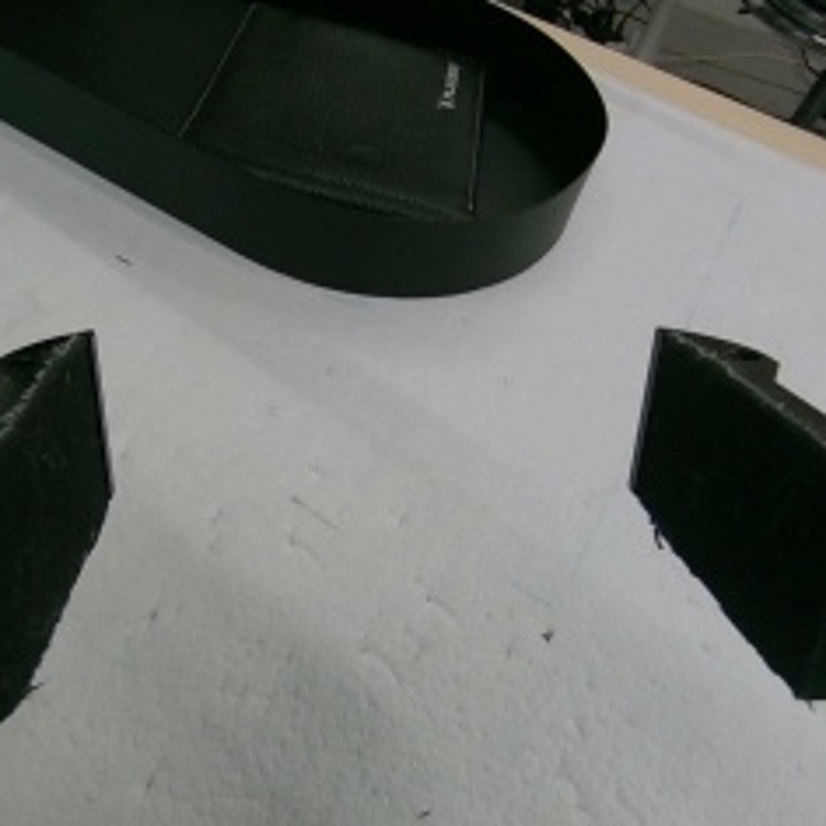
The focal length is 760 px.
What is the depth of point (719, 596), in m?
0.097
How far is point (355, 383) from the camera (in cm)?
20.8
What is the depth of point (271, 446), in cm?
19.2
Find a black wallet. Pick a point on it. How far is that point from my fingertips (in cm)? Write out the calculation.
Where the fingertips would meet: pixel (370, 477), depth ≈ 11.2 cm
Black wallet: pixel (351, 117), depth ≈ 27.2 cm
Forward = object depth - fingertip depth = 27.2 - 11.2 = 16.0 cm
Right of the fingertips ≈ 0.6 cm
Down from the fingertips ≈ -11.8 cm
Total distance = √(forward² + right² + down²) = √(16.0² + 0.6² + (-11.8)²) = 19.9 cm
